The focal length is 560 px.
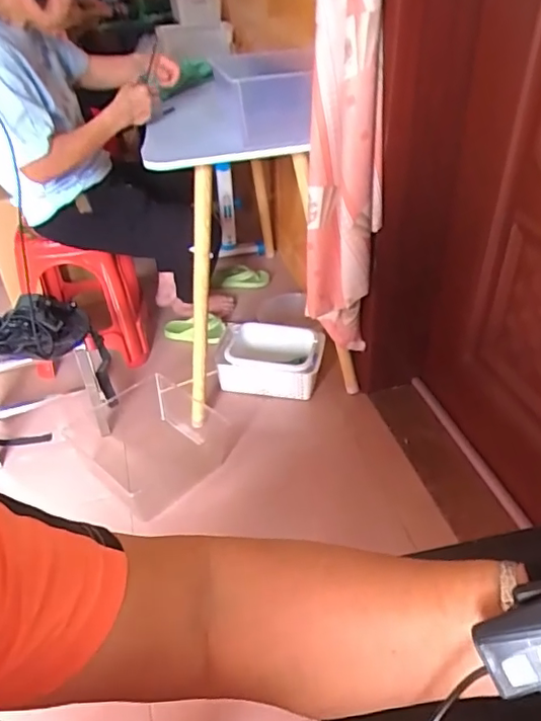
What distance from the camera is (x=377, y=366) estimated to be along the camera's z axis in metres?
1.63

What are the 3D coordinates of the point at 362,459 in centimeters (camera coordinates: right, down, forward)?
(24.5, 26.4, 150.4)

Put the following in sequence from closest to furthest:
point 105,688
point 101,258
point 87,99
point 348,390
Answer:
point 105,688 → point 87,99 → point 101,258 → point 348,390

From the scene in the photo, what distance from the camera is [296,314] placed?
1.80 m

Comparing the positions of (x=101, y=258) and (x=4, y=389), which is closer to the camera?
(x=101, y=258)

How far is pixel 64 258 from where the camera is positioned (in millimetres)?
1468

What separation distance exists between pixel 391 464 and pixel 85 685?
1.25 metres

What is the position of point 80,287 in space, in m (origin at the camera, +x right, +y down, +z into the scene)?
(-0.620, -0.240, 1.833)

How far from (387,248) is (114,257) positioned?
721mm

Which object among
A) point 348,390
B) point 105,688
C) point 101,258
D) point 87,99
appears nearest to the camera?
point 105,688

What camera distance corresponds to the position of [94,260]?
1502 mm

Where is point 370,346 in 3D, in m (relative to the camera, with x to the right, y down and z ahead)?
(0.275, -0.038, 1.550)

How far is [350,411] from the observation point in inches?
63.45

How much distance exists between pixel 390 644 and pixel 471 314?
1235 millimetres

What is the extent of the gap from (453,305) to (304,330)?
0.46 m

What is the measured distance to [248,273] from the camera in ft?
6.71

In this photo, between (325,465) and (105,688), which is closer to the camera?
(105,688)

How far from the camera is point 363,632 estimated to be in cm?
30.0

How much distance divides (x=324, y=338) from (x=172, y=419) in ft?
1.68

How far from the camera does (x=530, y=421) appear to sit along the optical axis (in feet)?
4.12

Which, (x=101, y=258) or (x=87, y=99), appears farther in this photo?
(x=101, y=258)

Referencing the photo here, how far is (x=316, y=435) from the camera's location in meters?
1.58

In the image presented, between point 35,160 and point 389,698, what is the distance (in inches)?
47.21
